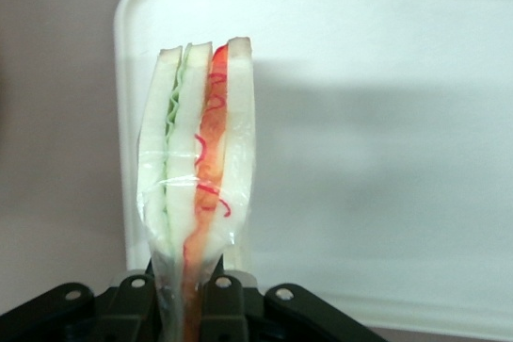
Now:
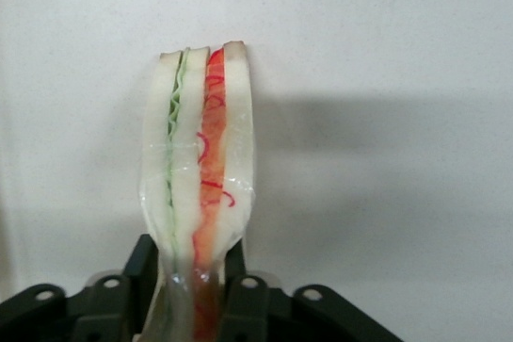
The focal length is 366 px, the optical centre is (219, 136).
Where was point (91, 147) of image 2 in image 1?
hidden
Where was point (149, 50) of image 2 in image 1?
[261, 48]
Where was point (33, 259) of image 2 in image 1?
hidden
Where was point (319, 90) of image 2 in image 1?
[391, 82]
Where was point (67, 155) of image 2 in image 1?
hidden
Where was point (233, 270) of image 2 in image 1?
on the gripper
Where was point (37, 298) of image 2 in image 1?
on the gripper
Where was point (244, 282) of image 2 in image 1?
on the gripper
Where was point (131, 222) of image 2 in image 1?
hidden
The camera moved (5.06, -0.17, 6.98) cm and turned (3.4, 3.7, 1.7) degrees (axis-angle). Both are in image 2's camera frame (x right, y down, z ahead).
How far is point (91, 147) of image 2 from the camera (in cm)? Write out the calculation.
In image 1: hidden, so can't triangulate
Depth by eye ≈ 21.6 cm
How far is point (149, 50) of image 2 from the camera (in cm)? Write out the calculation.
In image 1: (261, 48)
Lens distortion: small
With the camera's turn undone = (261, 48) rotated by (-3.4, -3.7, -1.7) degrees = (235, 70)
Shift in x = 235 - 149 = 86 px
Pixels from centre = 235 - 219 = 16 px
Depth = (focal length × move right - pixels from centre × move ahead) / shift = (366 × 5.06 - 16 × 6.98) / 86 = (1851.96 - 111.68) / 86 = 1740.28 / 86 = 20.2 cm
